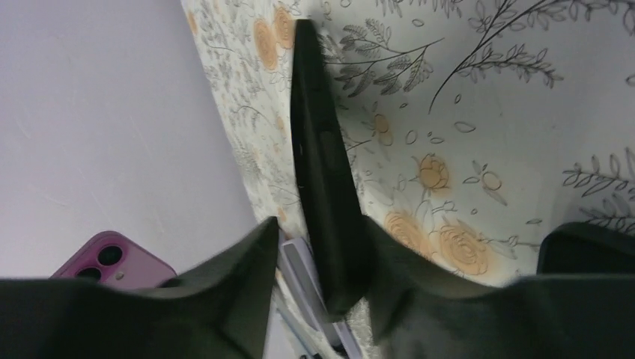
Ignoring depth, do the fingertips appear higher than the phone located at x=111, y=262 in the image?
Yes.
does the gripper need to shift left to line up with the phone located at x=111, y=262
Yes.
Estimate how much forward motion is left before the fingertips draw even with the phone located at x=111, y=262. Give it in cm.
1.4 centimetres.
